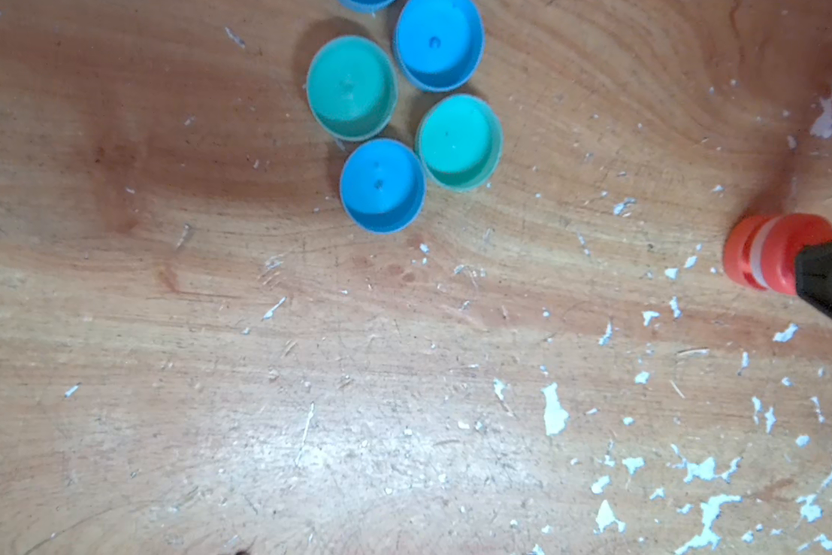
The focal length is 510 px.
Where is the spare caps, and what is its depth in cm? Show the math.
Pixel: (431, 37)
Endpoints: (393, 38), (485, 38)
Apparent span = 485 - 393 = 92 px
Real span ≈ 2.7 cm
Depth = focal length * real span / apparent span = 510 * 2.7 / 92 = 15.0 cm
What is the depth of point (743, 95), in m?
0.177
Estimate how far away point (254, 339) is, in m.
0.165
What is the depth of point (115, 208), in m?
0.149
